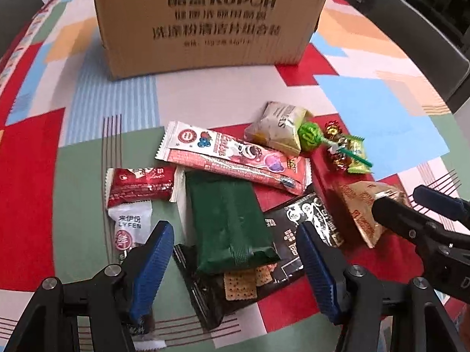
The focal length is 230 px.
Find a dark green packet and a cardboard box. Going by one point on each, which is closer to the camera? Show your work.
Dark green packet: at (234, 238), depth ≈ 13.6 cm
Cardboard box: at (179, 0), depth ≈ 16.3 cm
Compare the depths: 13.6 < 16.3
Closer to the camera: dark green packet
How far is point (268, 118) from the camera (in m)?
0.19
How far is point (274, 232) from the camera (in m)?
0.15
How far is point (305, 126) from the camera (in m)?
0.20
